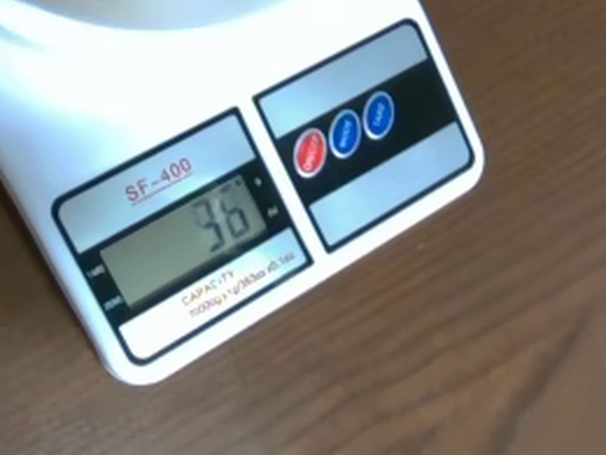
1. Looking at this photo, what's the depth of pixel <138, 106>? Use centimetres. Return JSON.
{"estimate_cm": 22.4}
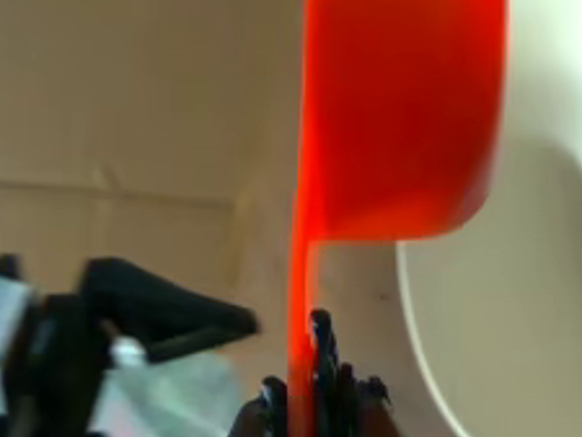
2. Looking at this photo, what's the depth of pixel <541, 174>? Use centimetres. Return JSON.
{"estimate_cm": 31.4}
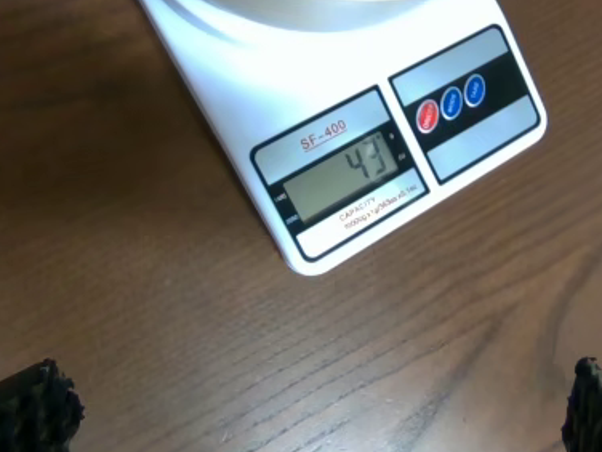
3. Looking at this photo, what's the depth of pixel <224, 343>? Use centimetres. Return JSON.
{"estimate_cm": 22.8}
